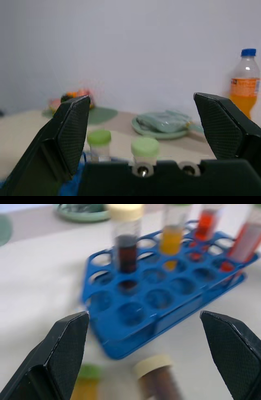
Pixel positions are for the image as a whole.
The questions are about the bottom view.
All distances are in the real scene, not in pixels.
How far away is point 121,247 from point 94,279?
0.195 feet

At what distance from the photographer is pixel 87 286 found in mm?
192

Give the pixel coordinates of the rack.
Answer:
[134,314]

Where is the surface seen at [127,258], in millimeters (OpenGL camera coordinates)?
(-3, 50, -186)

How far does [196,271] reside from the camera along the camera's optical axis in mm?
208

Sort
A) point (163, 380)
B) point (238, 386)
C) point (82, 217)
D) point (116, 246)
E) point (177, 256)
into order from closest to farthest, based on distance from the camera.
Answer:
1. point (238, 386)
2. point (163, 380)
3. point (116, 246)
4. point (177, 256)
5. point (82, 217)

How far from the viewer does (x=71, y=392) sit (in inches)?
2.88

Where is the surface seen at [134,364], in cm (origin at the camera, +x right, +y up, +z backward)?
(0.4, -6.4, -16.9)

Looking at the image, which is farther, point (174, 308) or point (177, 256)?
point (177, 256)

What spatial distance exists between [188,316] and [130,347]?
8.5 centimetres

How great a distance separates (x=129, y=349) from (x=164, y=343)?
41mm

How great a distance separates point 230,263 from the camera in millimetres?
212

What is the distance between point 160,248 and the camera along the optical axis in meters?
0.229

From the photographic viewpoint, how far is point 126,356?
0.572 feet

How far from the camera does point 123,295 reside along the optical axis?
179mm

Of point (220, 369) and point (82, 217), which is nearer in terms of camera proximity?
point (220, 369)

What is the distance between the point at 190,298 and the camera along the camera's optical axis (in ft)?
0.575

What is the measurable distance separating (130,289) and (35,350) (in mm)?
136
